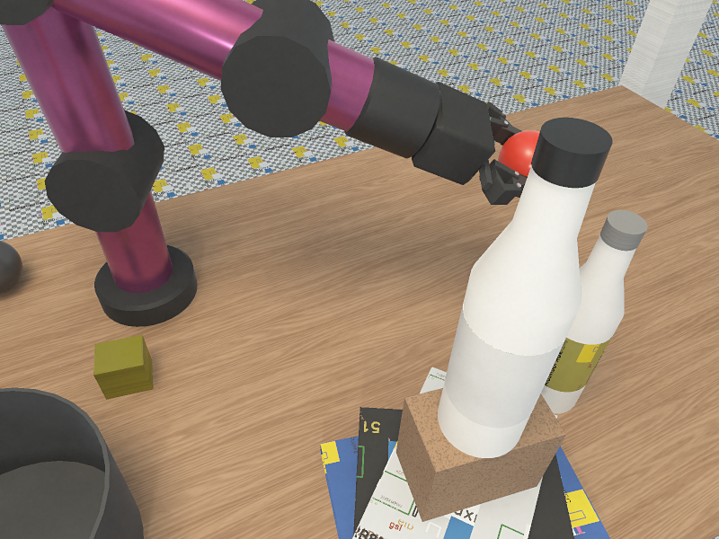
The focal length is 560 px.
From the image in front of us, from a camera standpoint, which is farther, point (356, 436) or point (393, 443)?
point (356, 436)

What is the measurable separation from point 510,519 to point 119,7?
0.486 m

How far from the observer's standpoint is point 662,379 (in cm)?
61.2

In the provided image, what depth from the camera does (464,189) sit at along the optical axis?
853mm

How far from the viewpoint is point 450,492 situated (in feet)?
1.333

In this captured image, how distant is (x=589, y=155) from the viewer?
23.0 cm

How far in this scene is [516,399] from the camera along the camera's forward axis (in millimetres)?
330

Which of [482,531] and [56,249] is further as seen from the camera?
[56,249]

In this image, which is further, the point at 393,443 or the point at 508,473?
the point at 393,443

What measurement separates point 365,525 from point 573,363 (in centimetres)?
23.9

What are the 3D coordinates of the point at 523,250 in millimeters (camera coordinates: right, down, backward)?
(79, -9, -271)

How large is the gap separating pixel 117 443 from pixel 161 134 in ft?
7.366

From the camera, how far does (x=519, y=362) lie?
304 millimetres

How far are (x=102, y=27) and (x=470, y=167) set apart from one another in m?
0.322

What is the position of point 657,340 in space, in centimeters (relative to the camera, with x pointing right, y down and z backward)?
(34.7, 8.2, -65.2)

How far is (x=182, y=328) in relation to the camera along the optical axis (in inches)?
25.30

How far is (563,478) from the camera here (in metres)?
0.507
